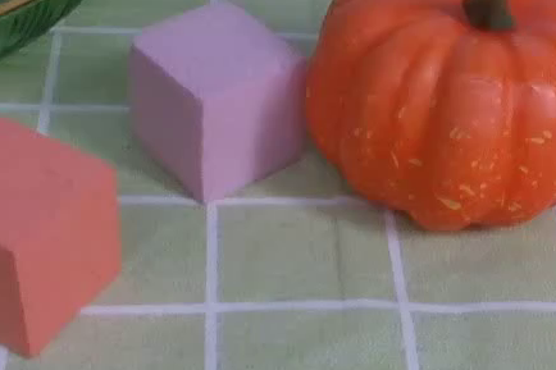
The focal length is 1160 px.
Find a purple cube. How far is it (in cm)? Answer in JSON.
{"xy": [218, 95], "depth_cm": 29.0}
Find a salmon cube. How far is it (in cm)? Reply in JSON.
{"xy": [5, 229], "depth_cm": 25.0}
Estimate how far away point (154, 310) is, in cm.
28.4
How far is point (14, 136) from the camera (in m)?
0.273
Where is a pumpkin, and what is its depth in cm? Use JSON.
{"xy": [463, 88], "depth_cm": 27.7}
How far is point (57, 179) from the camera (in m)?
0.264
